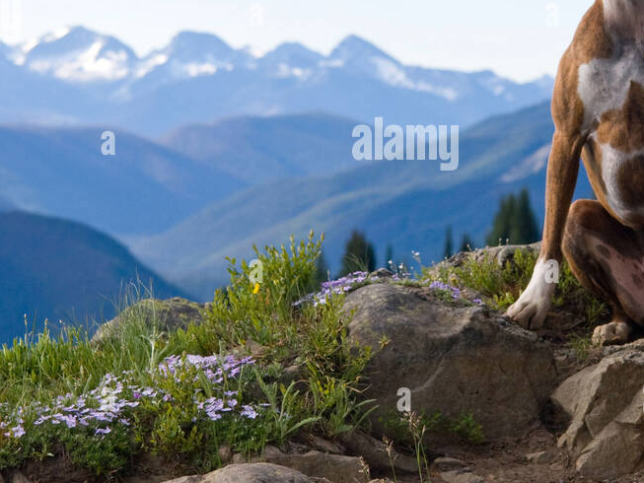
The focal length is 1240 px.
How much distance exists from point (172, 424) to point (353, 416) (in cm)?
135

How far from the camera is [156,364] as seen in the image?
9.07 m

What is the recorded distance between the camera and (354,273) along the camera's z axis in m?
10.6

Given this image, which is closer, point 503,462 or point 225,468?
point 225,468

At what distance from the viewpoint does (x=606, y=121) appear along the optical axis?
28.1ft

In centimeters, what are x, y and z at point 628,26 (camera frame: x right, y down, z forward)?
(212, -149, 839)

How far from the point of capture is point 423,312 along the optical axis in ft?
31.0

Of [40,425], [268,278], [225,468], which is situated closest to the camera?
[225,468]

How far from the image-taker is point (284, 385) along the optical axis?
344 inches

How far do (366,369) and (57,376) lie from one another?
2397mm

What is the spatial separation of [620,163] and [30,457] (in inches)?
175

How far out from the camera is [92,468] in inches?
322

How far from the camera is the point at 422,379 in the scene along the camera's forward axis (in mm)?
9067

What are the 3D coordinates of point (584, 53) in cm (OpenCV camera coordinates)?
(185, -133, 861)

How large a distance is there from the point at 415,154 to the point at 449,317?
6.72 ft

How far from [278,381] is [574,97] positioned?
2.90 meters

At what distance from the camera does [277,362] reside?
8888mm

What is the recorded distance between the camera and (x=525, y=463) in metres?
8.81

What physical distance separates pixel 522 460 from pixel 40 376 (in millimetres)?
3683

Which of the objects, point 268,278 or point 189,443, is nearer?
point 189,443

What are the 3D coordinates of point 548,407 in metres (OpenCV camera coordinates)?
(1.71, 1.26, 9.32)

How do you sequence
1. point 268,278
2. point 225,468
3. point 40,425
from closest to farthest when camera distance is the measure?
1. point 225,468
2. point 40,425
3. point 268,278
